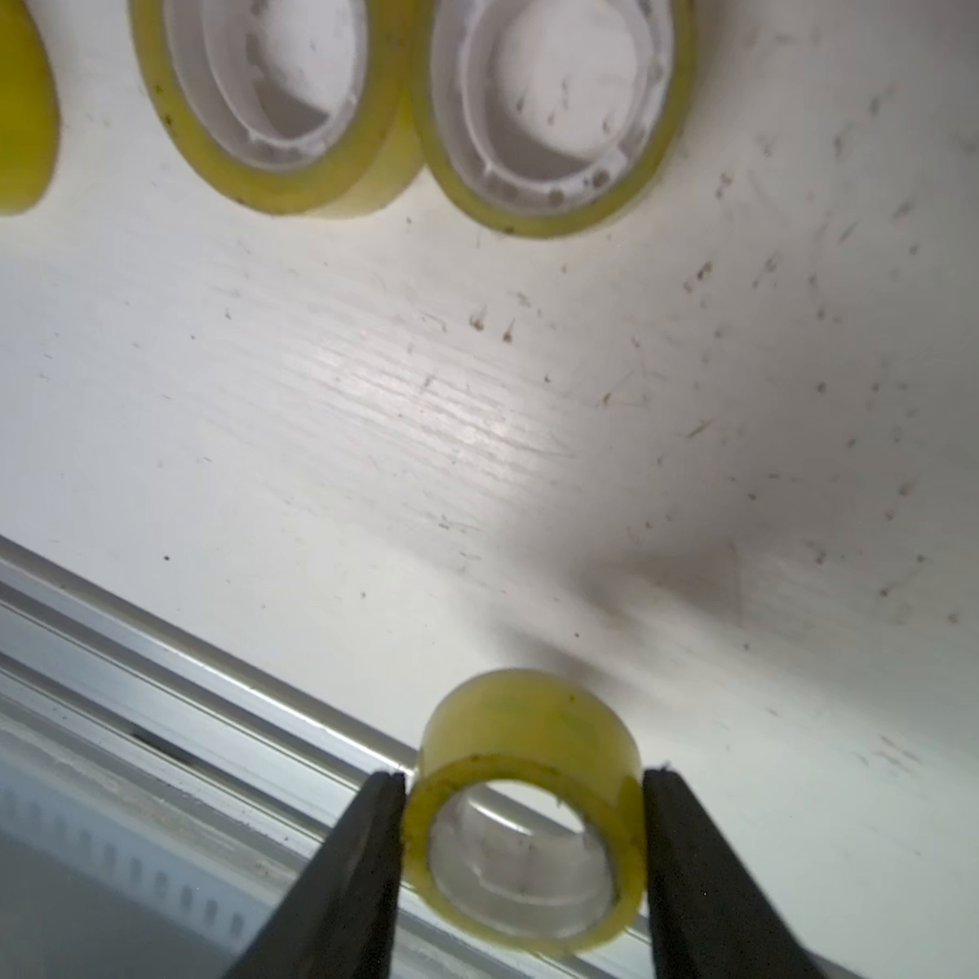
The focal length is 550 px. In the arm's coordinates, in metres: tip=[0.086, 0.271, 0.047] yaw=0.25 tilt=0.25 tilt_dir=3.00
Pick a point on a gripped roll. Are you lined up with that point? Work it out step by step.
Gripped roll: pixel (526, 719)
Spot straight below the gripper: (559, 645)
Gap right in the picture ~ 0.002 m
Gap up in the picture ~ 0.018 m, ignoring height (the point only appears below the landing spot because of the viewpoint)
Picture right, in the arm's axes = (cos(yaw), sin(yaw)) = (cos(0.25), sin(0.25)) = (0.969, 0.247)
Picture up, in the arm's axes = (-sin(yaw), cos(yaw)) = (-0.247, 0.969)
Move = gap right * picture right + gap up * picture up = 0.002 * (0.969, 0.247) + 0.018 * (-0.247, 0.969) = (-0.003, 0.018) m
New position = tip + move = (0.086, 0.271) + (-0.003, 0.018) = (0.083, 0.289) m
Distance to move = sqrt((-0.003)**2 + 0.018**2) = 0.018 m
Lined up (within 0.02 m)? 0.018 < 0.02, so yes
